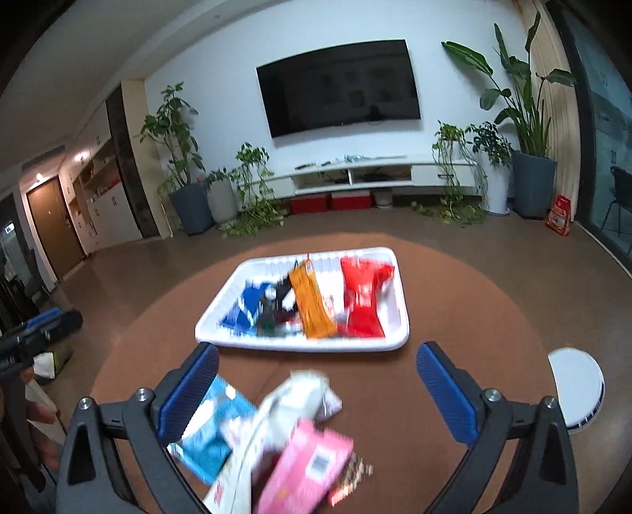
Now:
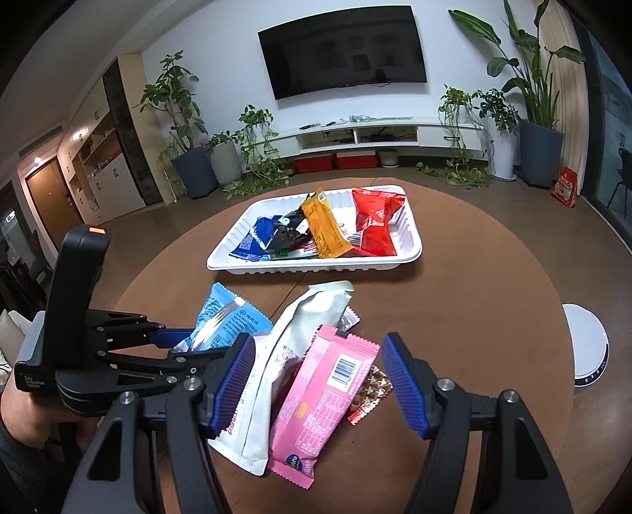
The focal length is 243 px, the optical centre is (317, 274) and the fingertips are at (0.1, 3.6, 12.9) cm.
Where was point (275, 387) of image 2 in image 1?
[255, 471]
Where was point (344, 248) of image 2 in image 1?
[329, 328]
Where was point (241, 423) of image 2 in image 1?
[227, 497]
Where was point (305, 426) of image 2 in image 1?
[286, 507]
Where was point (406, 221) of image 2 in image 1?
[395, 294]
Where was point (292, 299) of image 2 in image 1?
[273, 385]
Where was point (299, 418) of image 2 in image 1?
[280, 500]
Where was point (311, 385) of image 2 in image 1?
[291, 473]
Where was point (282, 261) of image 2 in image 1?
[267, 338]
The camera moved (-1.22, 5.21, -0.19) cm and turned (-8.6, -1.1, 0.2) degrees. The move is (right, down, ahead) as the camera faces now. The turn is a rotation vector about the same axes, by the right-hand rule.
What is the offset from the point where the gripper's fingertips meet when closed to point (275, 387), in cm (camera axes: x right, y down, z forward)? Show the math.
Same point in image 1: (255, 471)
Lens distortion: too large to triangulate
Estimated depth ≈ 16.0 cm
Right of the camera ≈ -3.0 cm
Down from the camera ≈ 8.1 cm
Offset = (right, down, depth) - fingertips = (-3.0, 8.1, 16.0) - (0.1, 3.6, 12.9) = (-3.1, 4.5, 3.1) cm
Between the fingers? no
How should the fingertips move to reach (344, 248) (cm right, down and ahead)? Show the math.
Same point in image 1: (329, 328)
Lens distortion: small
With the camera's turn undone = (329, 328) rotated by (8.6, 1.1, -0.2) degrees = (334, 291)
Shift in y = 291 - 248 = 43 px
Pixels from centre = 291 - 274 = 17 px
Depth = (focal length · move down - pixels from centre · move ahead) / shift = (243 · 5.21 - 17 · (-0.19)) / 43 = (1266.03 - (-3.23)) / 43 = 1269.26 / 43 = 29.5 cm
Right of the camera = (x - centre x) · depth / focal length = (344 - 317) · 29.5 / 243 = 3.3 cm
Down from the camera = (y - centre y) · depth / focal length = (248 - 274) · 29.5 / 243 = -3.2 cm
Offset = (right, down, depth) - fingertips = (3.3, -3.2, 29.5) - (0.1, 3.6, 12.9) = (3.2, -6.8, 16.6) cm
Between the fingers? no
